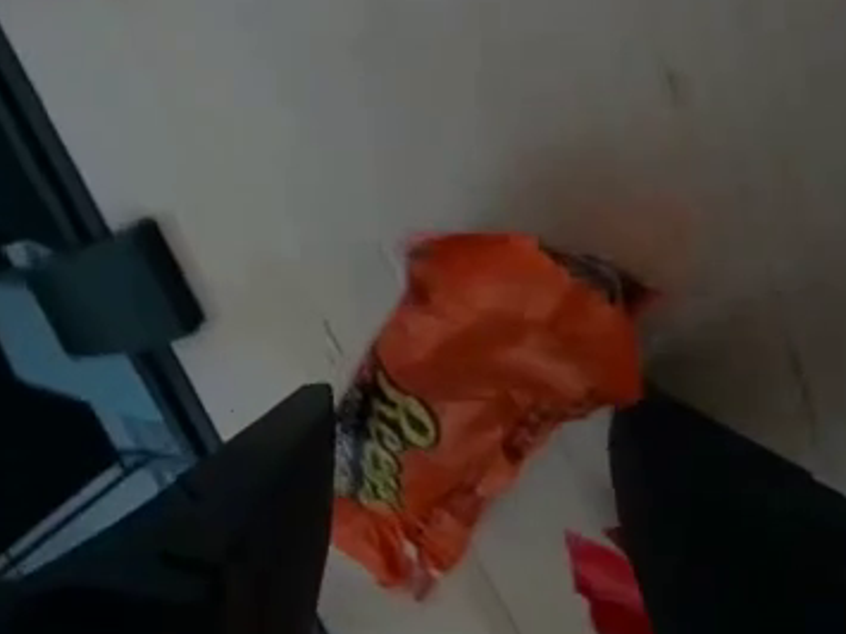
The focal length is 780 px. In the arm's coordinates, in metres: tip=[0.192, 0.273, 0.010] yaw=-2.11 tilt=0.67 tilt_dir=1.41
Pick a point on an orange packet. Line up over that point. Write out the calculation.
Orange packet: pixel (487, 394)
Going straight down, the gripper lands at: (508, 367)
Error right in the image ≈ 0.007 m (as if seen from straight overhead; perspective puts the point's pixel left of the landing spot)
Error up in the image ≈ 0.011 m (as if seen from straight overhead; perspective puts the point's pixel below the landing spot)
Image right, in the arm's axes = (cos(yaw), sin(yaw)) = (cos(-2.11), sin(-2.11)) = (-0.513, -0.858)
Image up, in the arm's axes = (-sin(yaw), cos(yaw)) = (0.858, -0.513)
Move = error right × image right + error up × image up = 0.007 × (-0.513, -0.858) + 0.011 × (0.858, -0.513) = (0.006, -0.012) m
Target = tip + move = (0.192, 0.273) + (0.006, -0.012) = (0.198, 0.261) m
Distance to move = √(0.006² + (-0.012)²) = 0.013 m
Lined up to begin with (within 0.02 m)? 0.013 < 0.02, so yes
